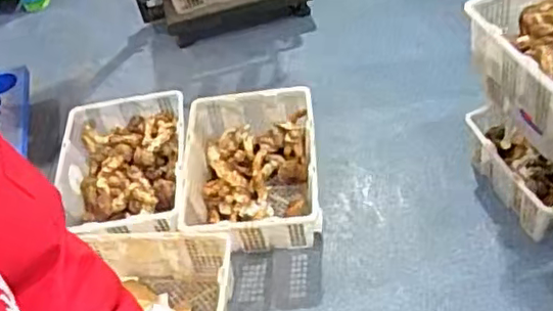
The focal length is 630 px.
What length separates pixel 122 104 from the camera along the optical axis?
189.7cm

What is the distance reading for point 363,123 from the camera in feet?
6.235

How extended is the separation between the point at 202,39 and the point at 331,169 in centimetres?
81.2

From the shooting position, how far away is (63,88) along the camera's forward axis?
2.340m

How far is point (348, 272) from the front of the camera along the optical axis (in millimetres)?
1554

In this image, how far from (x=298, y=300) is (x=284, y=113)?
0.529 meters

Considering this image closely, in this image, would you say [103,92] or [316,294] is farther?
[103,92]

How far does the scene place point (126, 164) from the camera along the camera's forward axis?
1.832 meters

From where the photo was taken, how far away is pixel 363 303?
4.861 feet

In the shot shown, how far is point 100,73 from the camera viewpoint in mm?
2314

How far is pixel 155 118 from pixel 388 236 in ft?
2.511

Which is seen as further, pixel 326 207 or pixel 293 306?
pixel 326 207

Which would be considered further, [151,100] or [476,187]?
[151,100]

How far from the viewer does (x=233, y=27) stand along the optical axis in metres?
2.272

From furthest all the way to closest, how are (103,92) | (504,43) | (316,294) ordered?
(103,92)
(316,294)
(504,43)

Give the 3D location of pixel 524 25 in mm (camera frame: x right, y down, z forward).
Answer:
(560, -294, 1445)

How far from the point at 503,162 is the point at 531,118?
0.219 m

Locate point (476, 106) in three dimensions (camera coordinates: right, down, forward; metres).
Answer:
(0.501, -0.121, 1.594)

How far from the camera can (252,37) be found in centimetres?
226.6

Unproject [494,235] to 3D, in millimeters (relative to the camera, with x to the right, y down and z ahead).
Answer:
(529, 196, 1543)

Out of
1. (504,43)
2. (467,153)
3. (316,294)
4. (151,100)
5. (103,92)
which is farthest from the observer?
(103,92)

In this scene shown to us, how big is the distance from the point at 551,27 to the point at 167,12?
1.320 meters

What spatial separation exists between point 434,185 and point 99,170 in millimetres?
938
